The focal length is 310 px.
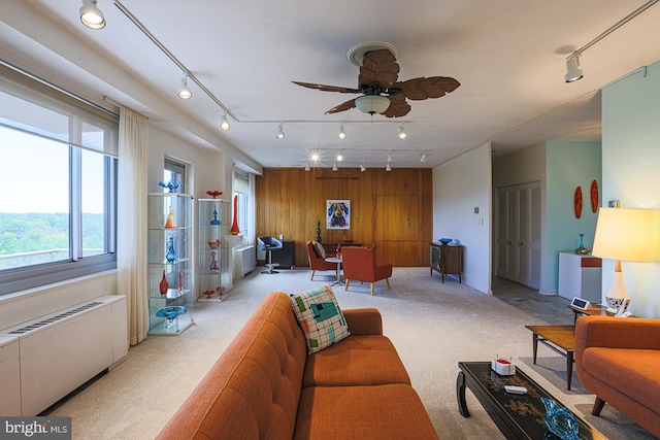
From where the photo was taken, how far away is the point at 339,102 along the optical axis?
3.68 meters

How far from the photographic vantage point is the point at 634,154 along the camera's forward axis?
114 inches

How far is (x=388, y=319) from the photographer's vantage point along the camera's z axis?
4176 millimetres

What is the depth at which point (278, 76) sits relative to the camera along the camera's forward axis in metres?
3.04

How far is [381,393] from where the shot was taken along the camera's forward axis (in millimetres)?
1620

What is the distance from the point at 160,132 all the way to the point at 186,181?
1.06m

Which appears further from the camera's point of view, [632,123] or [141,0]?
[632,123]

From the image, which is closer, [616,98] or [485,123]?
[616,98]

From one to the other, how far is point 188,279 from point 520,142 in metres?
6.09

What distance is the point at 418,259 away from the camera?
8.65 metres

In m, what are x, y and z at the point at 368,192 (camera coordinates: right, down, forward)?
(1.08, -0.78, 8.64)

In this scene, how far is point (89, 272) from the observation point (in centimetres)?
302

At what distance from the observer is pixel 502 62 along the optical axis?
275cm

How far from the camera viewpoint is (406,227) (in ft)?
28.4

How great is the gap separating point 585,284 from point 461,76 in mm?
4238

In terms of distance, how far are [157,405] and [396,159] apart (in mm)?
6498

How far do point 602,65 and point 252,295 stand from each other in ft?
17.8

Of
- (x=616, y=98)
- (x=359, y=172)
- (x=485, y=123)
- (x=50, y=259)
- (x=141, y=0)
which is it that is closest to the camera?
(x=141, y=0)

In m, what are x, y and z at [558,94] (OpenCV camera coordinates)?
(2.56, -1.41, 3.46)

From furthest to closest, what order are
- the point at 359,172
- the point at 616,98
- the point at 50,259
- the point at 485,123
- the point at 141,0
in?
the point at 359,172 → the point at 485,123 → the point at 616,98 → the point at 50,259 → the point at 141,0

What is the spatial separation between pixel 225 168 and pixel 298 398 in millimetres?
4809

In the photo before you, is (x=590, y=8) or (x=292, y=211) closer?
(x=590, y=8)

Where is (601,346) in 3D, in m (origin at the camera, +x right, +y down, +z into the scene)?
(1.94, 0.91, 2.21)
